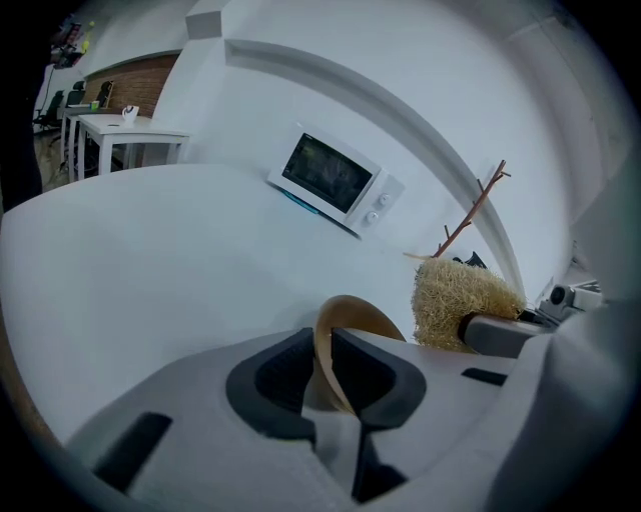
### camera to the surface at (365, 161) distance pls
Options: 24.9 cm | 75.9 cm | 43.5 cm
43.5 cm

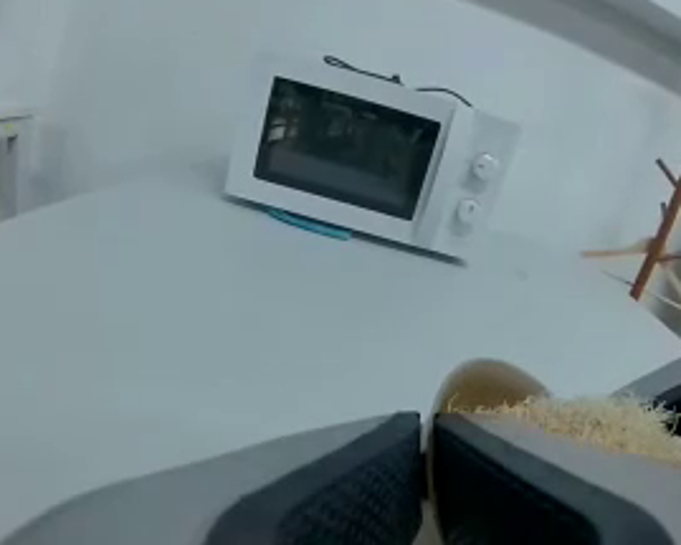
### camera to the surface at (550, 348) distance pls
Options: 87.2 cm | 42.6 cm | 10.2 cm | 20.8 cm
42.6 cm

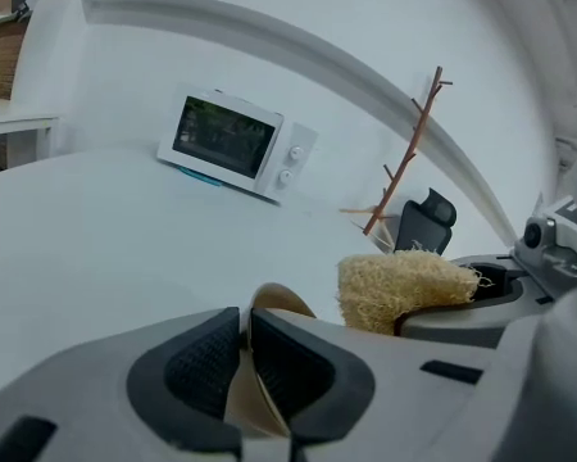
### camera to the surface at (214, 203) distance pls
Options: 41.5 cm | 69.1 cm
41.5 cm

